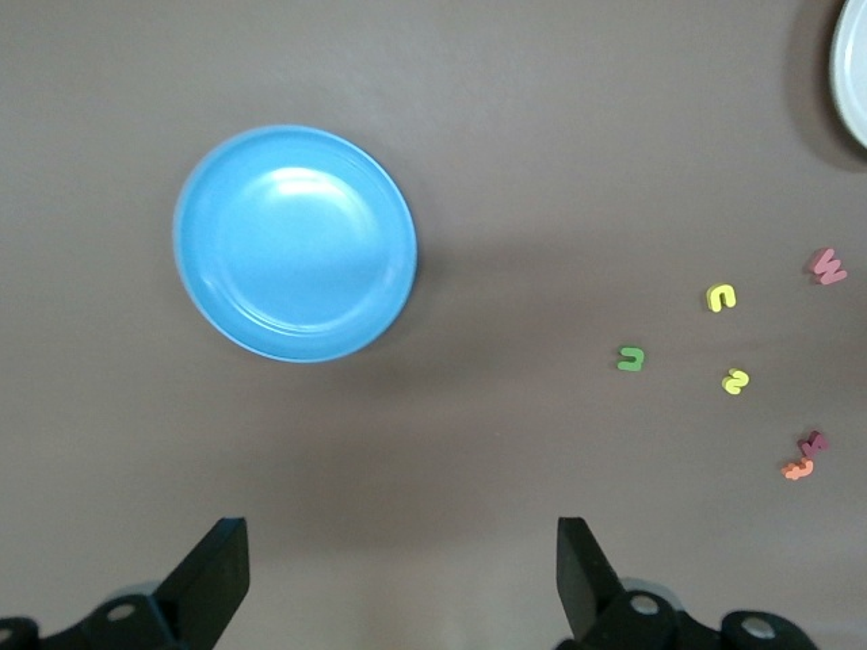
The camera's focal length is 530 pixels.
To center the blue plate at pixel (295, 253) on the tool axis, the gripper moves eleven centimetres left and ten centimetres up.
